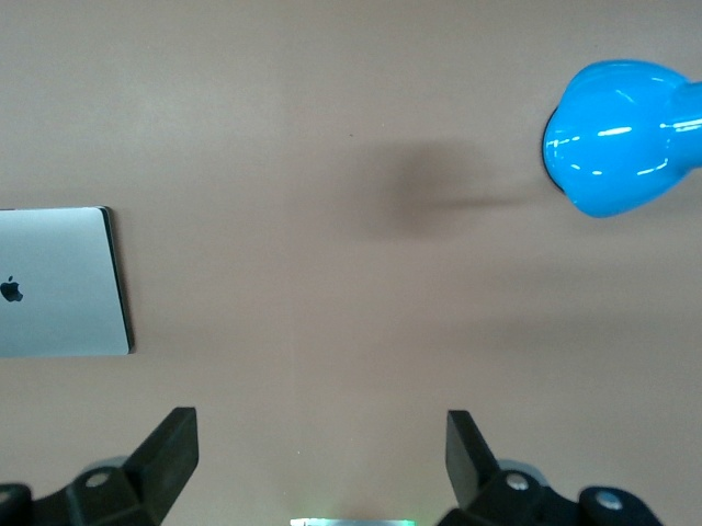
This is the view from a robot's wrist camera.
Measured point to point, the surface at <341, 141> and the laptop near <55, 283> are 43.8 centimetres apart.
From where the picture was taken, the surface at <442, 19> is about 50.2 centimetres away.
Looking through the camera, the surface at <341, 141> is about 53.7 centimetres away.
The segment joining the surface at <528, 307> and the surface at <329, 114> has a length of 36.6 centimetres.
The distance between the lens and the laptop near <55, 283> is 58.0 centimetres.
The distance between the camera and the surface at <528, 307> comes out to 57.6 centimetres.
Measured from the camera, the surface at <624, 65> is 29.4 centimetres away.
